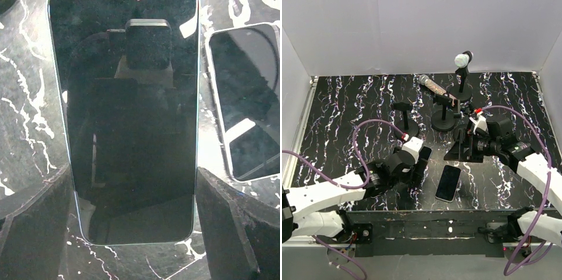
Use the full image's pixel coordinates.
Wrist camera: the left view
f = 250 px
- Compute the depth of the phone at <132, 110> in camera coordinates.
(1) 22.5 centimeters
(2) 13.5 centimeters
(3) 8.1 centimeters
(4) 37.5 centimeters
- 2
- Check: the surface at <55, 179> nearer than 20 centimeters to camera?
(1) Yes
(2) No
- 1
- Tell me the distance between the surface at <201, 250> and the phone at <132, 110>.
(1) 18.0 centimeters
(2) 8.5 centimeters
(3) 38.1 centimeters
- 1
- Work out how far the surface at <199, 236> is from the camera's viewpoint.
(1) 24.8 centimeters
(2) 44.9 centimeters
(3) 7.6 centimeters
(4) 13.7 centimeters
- 1
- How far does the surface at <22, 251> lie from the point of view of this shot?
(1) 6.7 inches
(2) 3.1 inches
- 2
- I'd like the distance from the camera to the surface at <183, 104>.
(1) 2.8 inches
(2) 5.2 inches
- 2
